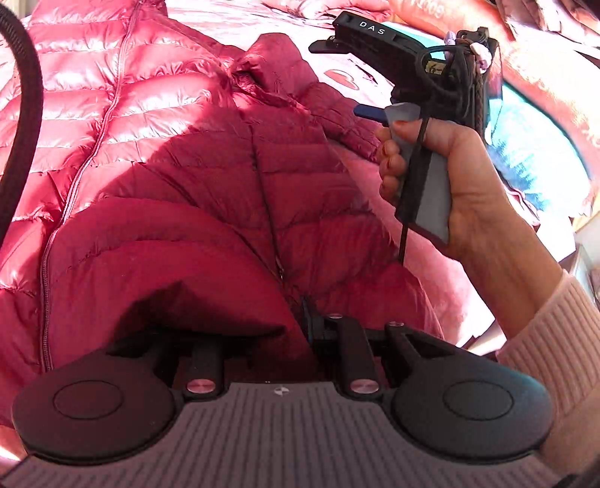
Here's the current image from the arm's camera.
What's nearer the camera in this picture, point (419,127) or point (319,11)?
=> point (419,127)
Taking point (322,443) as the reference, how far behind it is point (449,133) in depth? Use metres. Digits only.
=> 0.089
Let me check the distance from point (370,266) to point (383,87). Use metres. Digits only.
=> 0.463
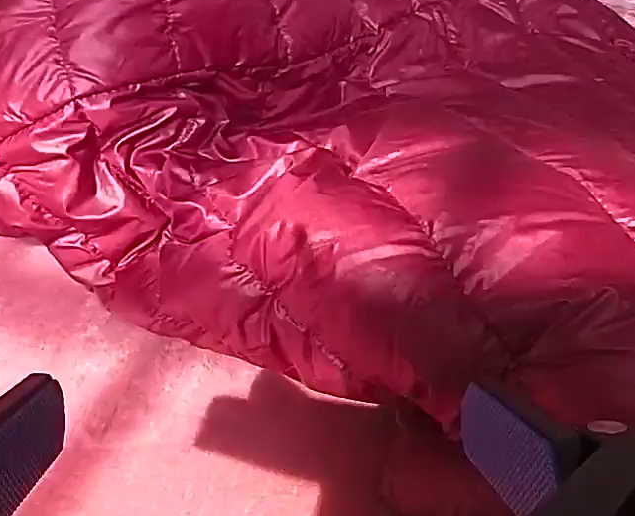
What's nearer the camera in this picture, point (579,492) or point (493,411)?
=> point (579,492)
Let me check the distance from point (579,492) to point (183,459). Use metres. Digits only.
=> 0.160
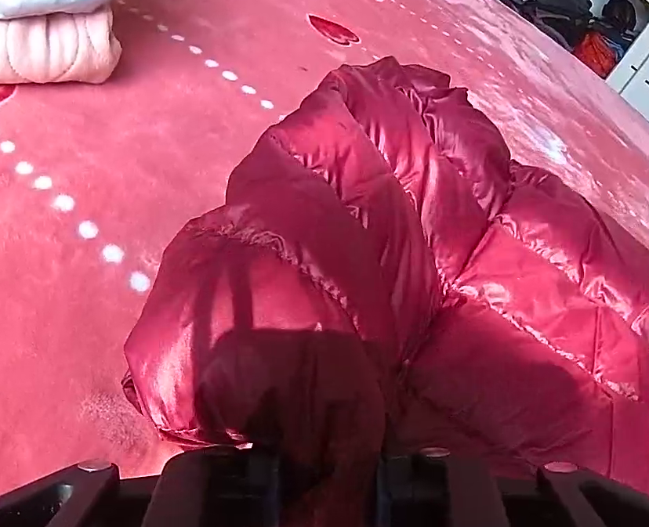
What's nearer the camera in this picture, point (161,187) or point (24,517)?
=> point (24,517)
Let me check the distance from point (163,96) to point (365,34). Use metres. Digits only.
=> 0.292
